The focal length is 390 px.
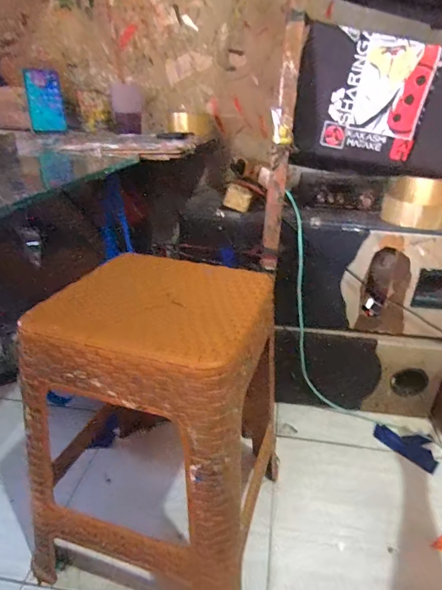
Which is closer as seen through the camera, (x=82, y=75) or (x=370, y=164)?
(x=370, y=164)

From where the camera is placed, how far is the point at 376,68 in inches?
28.63

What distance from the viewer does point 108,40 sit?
1022 mm

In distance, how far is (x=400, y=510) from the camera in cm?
76.9

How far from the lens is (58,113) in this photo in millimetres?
947

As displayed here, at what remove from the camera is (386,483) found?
0.828 m

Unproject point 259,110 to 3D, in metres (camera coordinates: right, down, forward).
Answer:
(0.099, -0.471, 1.026)

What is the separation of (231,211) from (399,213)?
1.172 feet

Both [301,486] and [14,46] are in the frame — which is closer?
[301,486]

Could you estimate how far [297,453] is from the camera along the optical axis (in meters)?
0.915

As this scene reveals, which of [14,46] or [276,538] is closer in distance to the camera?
[276,538]

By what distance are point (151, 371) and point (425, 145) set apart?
675 millimetres

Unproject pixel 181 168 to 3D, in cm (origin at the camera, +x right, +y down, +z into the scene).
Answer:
(-8.5, -27.1, 86.3)

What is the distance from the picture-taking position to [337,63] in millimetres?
734

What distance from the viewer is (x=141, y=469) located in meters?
0.882

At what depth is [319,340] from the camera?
3.100 ft

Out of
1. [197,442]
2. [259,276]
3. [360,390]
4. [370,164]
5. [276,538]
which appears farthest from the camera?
[360,390]

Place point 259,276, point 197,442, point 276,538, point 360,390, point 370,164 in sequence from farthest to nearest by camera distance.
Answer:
point 360,390, point 370,164, point 276,538, point 259,276, point 197,442

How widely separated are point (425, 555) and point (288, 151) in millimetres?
786

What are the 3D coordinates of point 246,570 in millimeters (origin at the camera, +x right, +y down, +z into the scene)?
(44, 471, 658)

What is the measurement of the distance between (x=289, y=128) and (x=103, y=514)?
0.840 metres

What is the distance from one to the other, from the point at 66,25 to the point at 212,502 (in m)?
1.138

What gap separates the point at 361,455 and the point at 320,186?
2.092 feet
